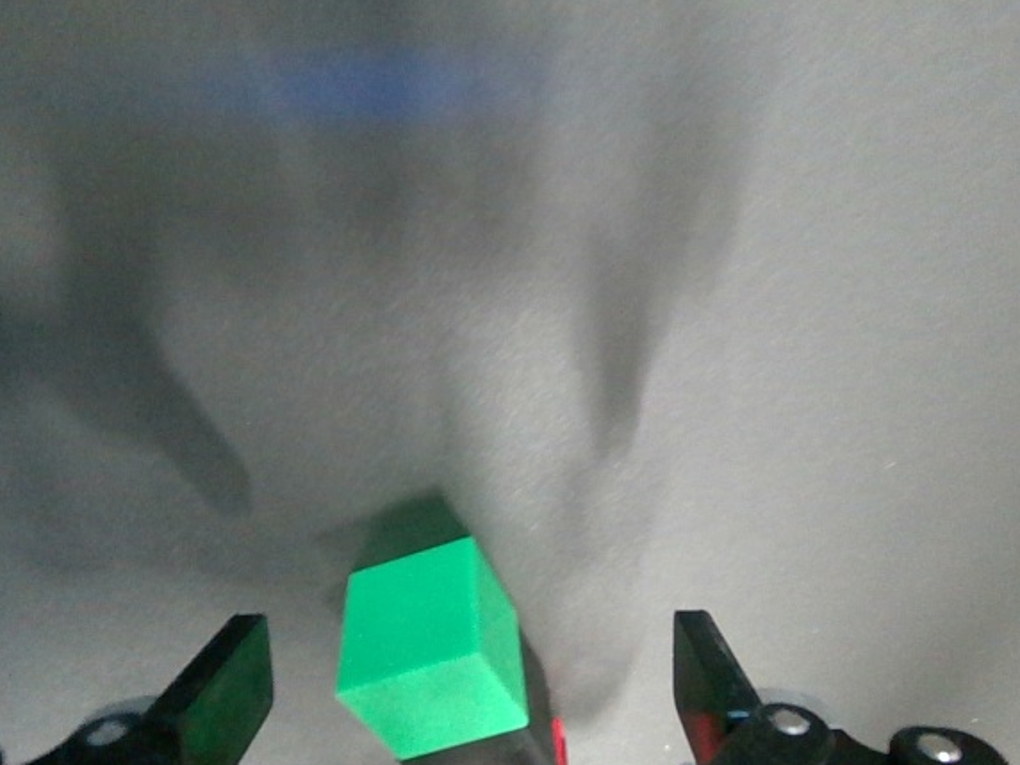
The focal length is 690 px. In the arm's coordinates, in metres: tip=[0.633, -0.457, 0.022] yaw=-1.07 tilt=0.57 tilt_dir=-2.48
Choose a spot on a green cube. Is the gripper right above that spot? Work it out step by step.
Green cube: at (430, 669)
Going straight down, the gripper lands at: (473, 657)
Gap right in the image ≈ -0.009 m
Gap up in the image ≈ 0.014 m
Image right, in the arm's axes = (cos(yaw), sin(yaw)) = (cos(-1.07), sin(-1.07)) = (0.480, -0.877)
Image up, in the arm's axes = (-sin(yaw), cos(yaw)) = (0.877, 0.480)
Move = gap right × image right + gap up × image up = -0.009 × (0.480, -0.877) + 0.014 × (0.877, 0.480) = (0.008, 0.015) m
New position = tip + move = (0.633, -0.457) + (0.008, 0.015) = (0.641, -0.442) m
Length of the move = √(0.008² + 0.015²) = 0.017 m
Lined up (within 0.02 m)? 0.017 < 0.02, so yes
